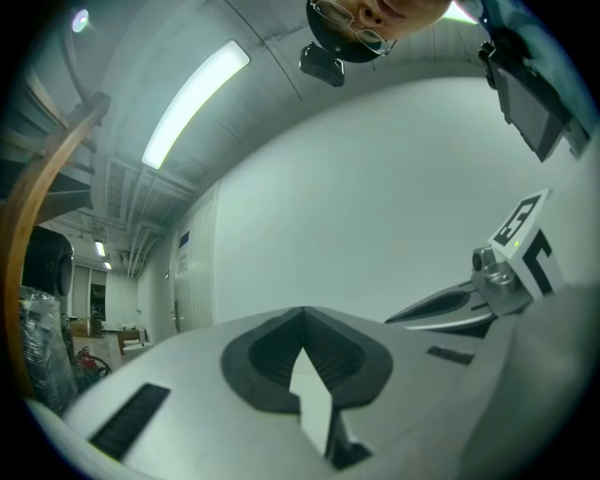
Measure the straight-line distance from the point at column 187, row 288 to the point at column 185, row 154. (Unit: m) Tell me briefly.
About 0.948 m, straight-line.
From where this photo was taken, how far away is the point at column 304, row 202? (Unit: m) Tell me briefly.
Around 0.522 m.
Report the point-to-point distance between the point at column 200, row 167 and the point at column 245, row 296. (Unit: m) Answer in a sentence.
The distance is about 1.058 m.
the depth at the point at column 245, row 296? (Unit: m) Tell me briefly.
Depth: 0.546 m.
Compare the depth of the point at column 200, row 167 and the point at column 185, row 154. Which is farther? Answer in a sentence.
The point at column 200, row 167 is more distant.
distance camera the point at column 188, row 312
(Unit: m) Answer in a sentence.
I'd estimate 0.711 m.
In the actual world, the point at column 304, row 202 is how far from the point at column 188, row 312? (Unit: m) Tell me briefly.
Straight line: 0.972 m.
